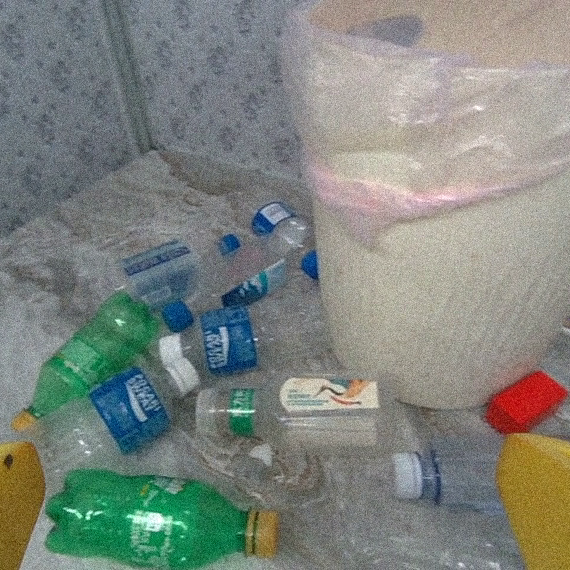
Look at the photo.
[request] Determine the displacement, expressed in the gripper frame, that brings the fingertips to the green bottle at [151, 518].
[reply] Left: 7.6 cm, down: 19.7 cm, forward: 14.1 cm.
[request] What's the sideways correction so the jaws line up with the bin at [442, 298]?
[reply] Right: 12.3 cm.
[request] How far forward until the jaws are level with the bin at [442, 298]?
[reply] Around 21.8 cm.
